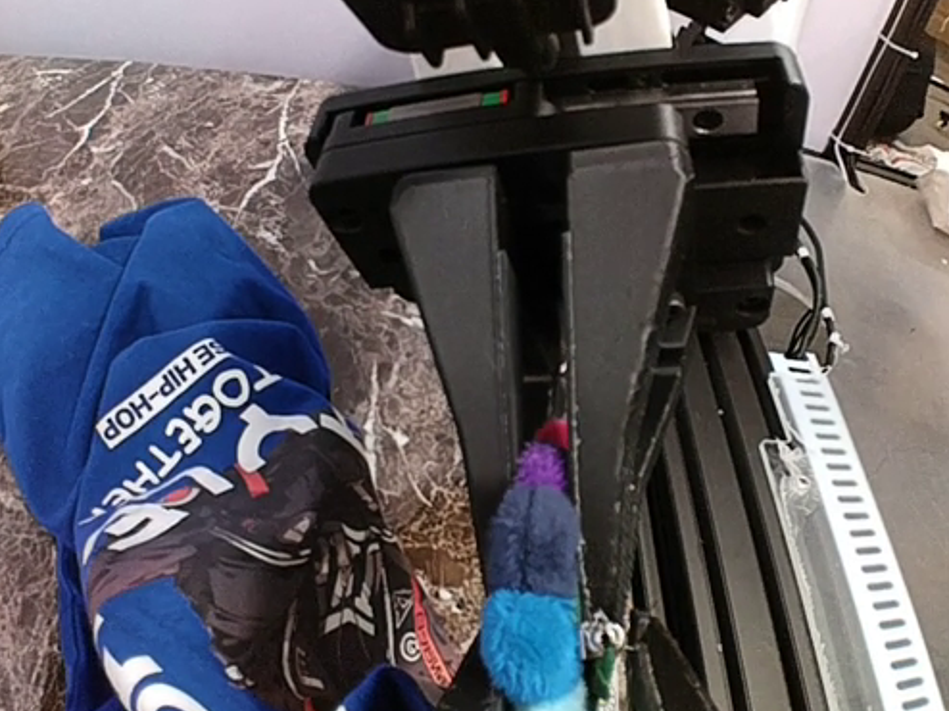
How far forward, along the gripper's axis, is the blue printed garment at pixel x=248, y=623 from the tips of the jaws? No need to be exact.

Approx. 3 cm.

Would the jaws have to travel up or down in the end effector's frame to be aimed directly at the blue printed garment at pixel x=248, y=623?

Down.

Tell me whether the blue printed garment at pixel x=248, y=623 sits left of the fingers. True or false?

True.

